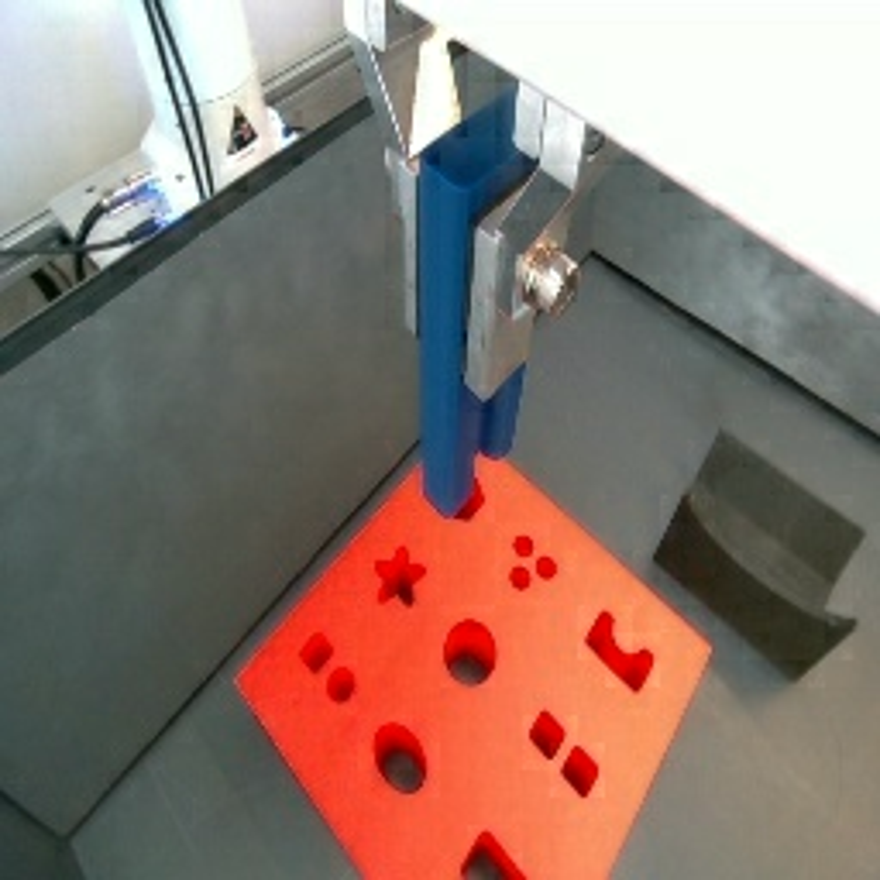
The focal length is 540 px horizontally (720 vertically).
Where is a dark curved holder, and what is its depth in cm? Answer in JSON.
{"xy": [761, 551], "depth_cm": 44.4}
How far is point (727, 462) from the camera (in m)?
0.465
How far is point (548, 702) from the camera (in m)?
0.347
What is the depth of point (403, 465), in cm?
49.8
